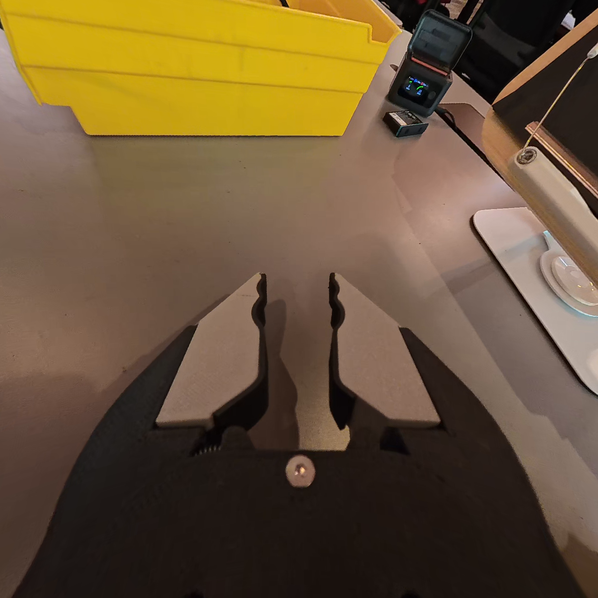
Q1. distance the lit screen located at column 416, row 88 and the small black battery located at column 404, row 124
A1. About 0.074 metres.

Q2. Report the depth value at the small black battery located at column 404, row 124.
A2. About 0.345 metres.

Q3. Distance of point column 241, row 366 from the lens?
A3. About 0.078 metres.

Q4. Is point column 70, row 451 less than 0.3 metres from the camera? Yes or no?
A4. Yes.

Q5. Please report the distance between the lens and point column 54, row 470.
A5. About 0.123 metres.

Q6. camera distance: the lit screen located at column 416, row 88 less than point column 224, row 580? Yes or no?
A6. No.

